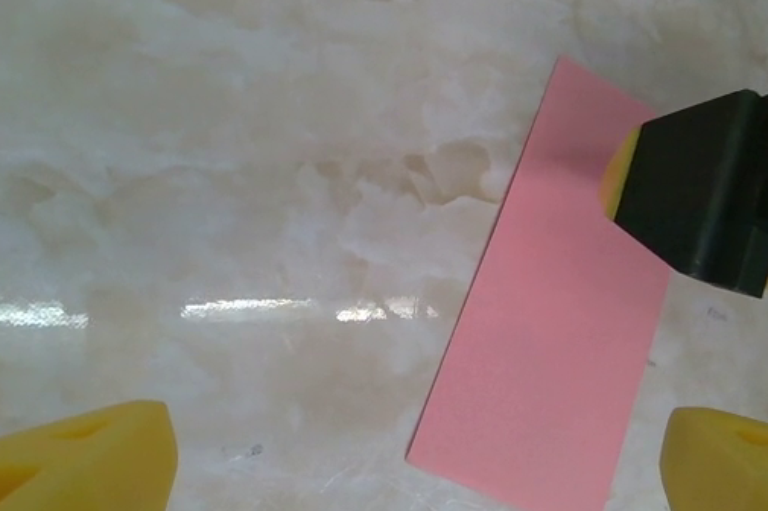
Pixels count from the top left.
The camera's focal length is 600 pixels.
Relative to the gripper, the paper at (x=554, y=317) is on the right.
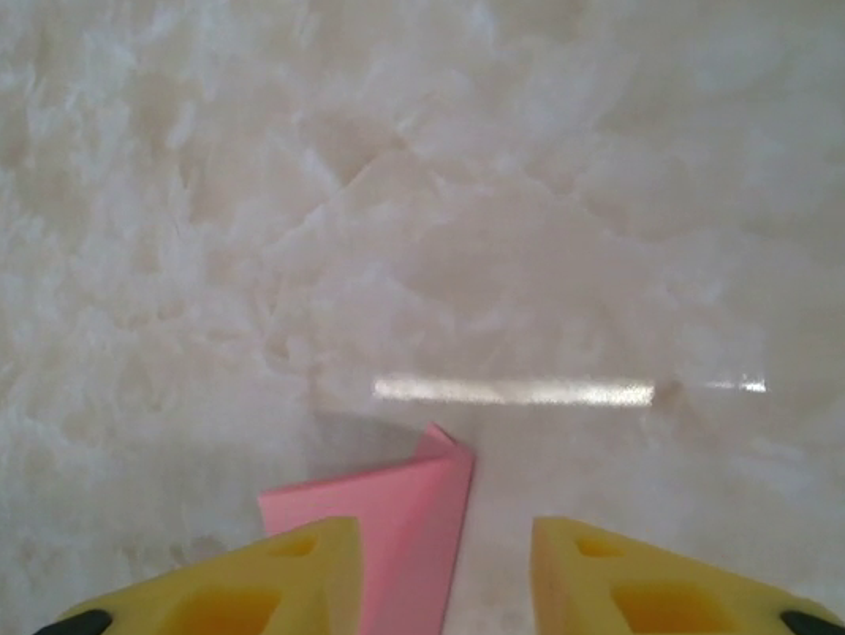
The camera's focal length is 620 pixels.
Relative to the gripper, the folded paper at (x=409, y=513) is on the left.
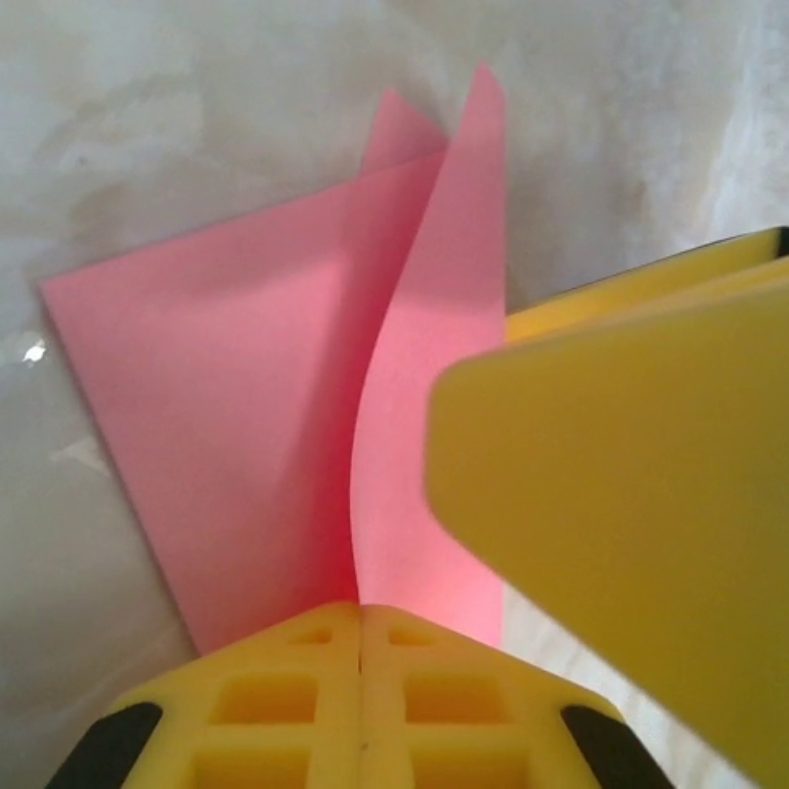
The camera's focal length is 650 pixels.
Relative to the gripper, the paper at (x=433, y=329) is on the right.
